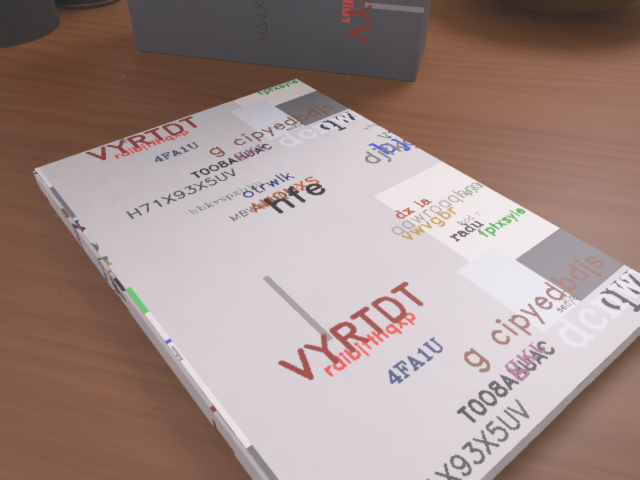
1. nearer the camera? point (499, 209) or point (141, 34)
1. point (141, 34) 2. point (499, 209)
2
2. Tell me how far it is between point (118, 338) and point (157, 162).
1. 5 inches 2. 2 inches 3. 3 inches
3
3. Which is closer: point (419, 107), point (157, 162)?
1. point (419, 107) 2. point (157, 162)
2
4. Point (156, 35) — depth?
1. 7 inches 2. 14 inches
2
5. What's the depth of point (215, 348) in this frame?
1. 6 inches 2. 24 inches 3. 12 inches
1
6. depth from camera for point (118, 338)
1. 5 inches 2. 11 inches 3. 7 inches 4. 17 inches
3
